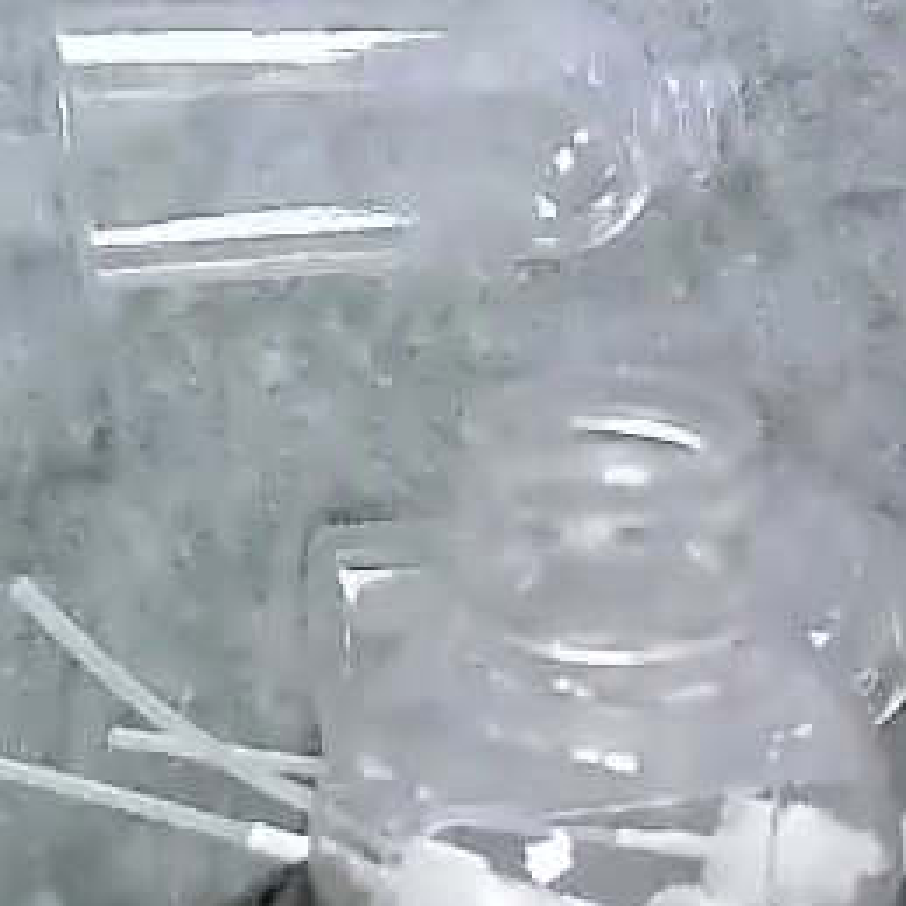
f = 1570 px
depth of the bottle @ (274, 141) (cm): 29
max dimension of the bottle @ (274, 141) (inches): 5
